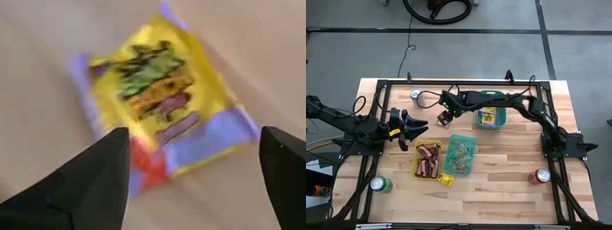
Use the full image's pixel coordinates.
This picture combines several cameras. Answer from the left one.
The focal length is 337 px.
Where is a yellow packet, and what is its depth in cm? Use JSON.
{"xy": [159, 108], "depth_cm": 17.0}
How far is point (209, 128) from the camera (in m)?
0.17
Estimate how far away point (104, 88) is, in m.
0.18
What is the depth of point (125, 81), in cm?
17.4
